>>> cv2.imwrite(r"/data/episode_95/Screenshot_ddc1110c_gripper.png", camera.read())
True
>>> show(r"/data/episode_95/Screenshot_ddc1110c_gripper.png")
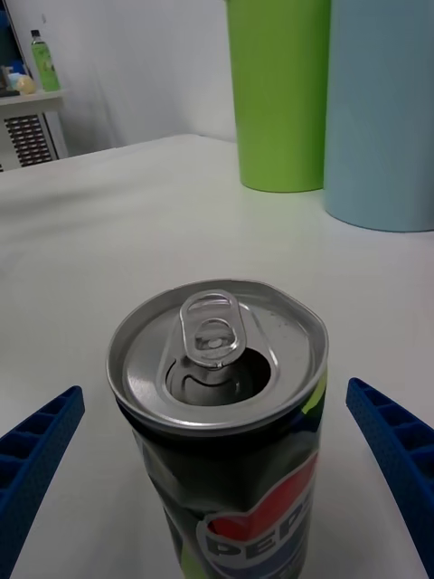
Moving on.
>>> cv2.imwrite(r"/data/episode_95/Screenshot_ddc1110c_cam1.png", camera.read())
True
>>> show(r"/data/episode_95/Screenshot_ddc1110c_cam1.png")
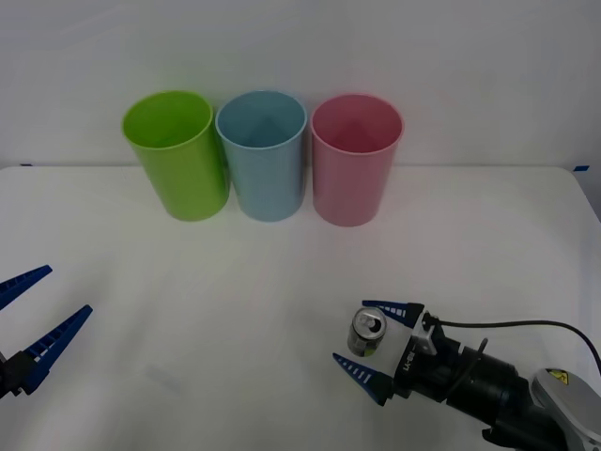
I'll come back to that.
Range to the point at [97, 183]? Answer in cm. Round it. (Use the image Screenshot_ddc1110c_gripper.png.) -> 61
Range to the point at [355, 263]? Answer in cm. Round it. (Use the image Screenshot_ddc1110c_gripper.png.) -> 31
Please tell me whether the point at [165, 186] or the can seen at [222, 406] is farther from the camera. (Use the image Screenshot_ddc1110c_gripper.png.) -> point at [165, 186]
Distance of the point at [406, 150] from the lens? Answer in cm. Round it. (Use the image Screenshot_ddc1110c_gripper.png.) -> 30
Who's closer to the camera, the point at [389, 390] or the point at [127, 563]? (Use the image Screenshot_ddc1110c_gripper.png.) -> point at [127, 563]
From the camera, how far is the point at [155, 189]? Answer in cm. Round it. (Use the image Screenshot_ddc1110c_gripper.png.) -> 55
